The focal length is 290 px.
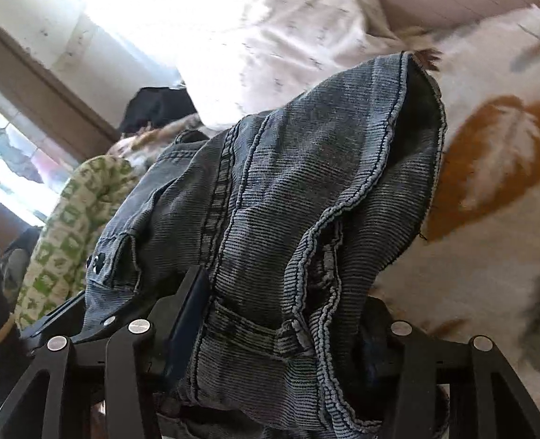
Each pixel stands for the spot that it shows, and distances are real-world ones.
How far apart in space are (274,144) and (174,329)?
0.09 metres

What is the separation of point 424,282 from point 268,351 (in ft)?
0.44

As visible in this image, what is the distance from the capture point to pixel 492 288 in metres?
0.14

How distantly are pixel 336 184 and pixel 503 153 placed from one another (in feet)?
0.60

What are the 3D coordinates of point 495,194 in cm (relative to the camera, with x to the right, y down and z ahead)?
(16.9, -1.4, 16.8)

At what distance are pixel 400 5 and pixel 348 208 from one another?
409 millimetres

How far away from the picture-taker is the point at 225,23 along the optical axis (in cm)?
39.8

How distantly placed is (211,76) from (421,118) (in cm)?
43.3

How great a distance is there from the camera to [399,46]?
0.31m

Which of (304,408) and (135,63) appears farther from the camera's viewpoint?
(135,63)

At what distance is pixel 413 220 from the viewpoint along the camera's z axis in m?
0.09

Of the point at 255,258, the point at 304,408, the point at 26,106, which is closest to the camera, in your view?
the point at 304,408

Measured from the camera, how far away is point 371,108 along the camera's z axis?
11.0 cm

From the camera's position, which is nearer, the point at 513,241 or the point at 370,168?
the point at 370,168

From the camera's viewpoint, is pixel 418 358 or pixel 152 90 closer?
pixel 418 358

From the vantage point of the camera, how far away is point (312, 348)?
8.7cm

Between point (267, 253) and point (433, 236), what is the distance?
14.9 cm

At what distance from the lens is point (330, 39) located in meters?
0.32

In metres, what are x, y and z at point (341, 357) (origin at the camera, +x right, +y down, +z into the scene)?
(0.022, 0.043, 0.082)

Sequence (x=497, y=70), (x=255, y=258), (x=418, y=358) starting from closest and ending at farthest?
1. (x=418, y=358)
2. (x=255, y=258)
3. (x=497, y=70)

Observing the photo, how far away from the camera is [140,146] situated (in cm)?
68.2

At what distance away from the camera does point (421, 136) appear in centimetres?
10.2

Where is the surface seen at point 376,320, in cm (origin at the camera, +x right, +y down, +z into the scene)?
(3.4, 3.3, 8.5)
